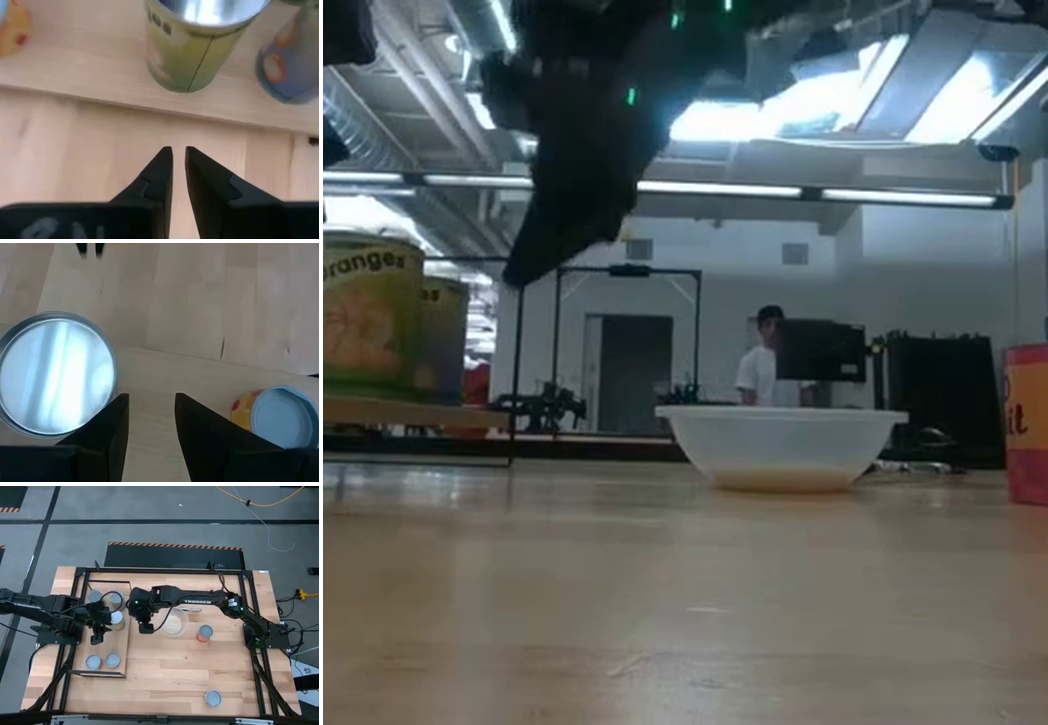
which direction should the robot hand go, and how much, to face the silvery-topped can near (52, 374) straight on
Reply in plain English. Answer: 0.052 m to the left and 0.010 m up to line up with the silvery-topped can near (52, 374).
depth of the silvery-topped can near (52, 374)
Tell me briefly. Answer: Close to 0.117 m.
